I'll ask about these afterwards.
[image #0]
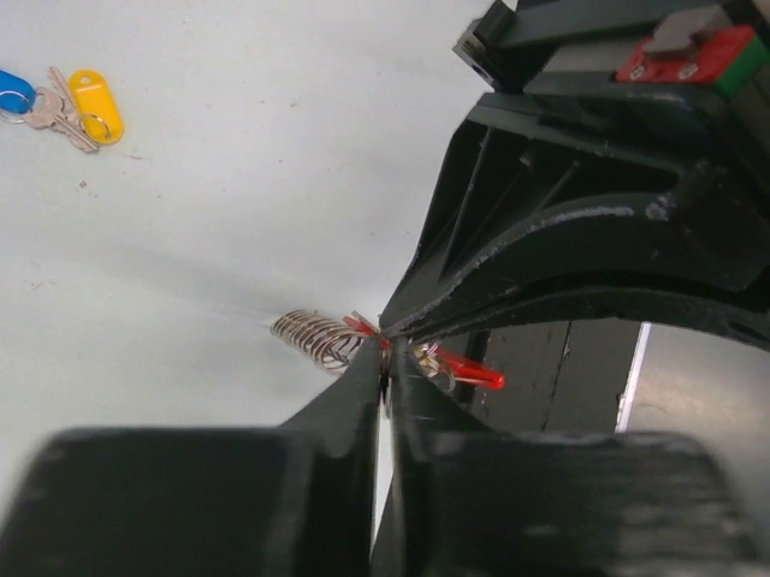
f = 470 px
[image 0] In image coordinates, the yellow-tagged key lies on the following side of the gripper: left.
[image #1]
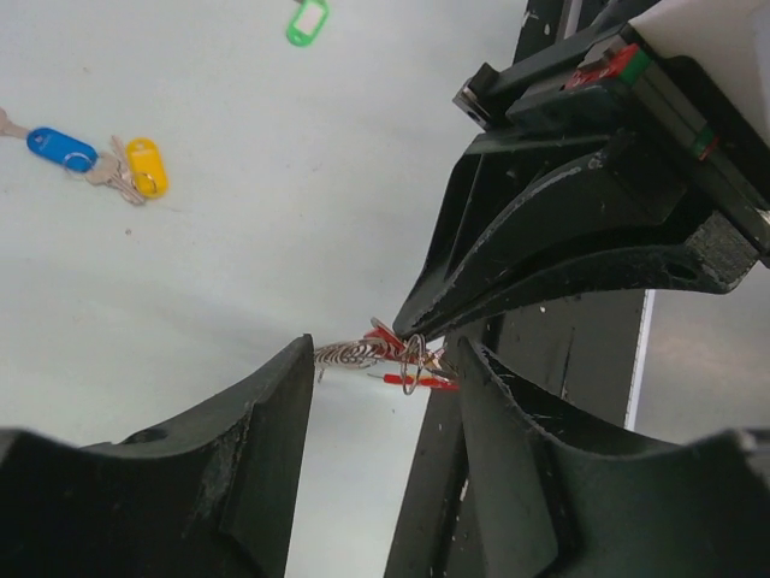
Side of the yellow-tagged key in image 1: left.
